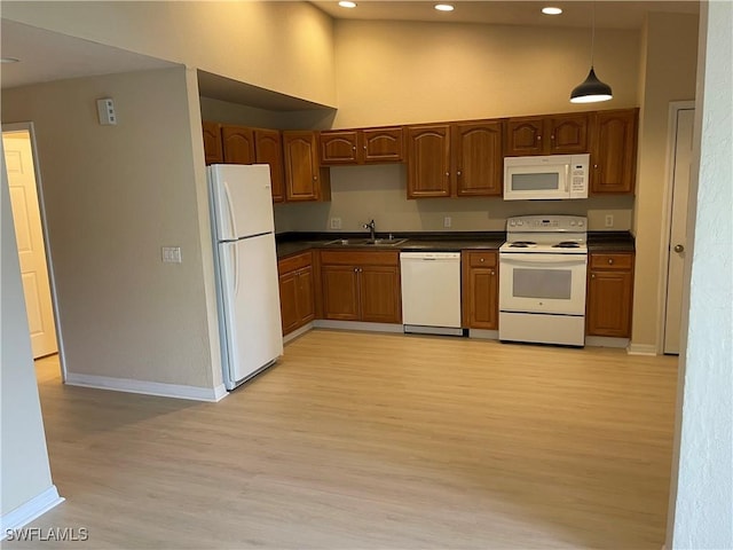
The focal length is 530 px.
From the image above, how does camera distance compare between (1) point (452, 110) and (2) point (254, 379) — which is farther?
(1) point (452, 110)

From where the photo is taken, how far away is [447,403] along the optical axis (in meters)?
3.72

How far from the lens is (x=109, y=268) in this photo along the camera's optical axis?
13.1ft

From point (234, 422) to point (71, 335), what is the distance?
1.71m

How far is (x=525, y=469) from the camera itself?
9.37 ft

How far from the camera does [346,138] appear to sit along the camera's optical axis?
561 cm

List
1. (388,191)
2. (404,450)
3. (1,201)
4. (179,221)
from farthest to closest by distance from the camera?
(388,191), (179,221), (404,450), (1,201)

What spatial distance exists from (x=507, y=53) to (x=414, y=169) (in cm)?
141

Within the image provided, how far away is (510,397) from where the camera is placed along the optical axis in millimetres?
3805

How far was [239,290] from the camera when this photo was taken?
13.2 feet

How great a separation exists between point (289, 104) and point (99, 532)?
414 centimetres

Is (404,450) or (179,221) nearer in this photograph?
(404,450)

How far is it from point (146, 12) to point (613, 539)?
3.66 m

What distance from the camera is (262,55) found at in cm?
429

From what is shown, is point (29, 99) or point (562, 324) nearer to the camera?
point (29, 99)

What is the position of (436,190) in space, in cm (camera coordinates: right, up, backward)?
(71, 85, -538)

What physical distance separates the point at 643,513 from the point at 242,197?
3.16m

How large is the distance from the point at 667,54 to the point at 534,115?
1.22 m

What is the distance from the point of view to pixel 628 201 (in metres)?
5.04

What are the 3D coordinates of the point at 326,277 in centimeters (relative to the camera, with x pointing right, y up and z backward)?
(-42, -3, -563)

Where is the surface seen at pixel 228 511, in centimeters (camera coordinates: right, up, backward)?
(-67, -115, -259)

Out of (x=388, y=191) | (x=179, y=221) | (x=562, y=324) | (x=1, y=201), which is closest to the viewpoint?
(x=1, y=201)

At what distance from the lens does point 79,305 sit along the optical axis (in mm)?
4176
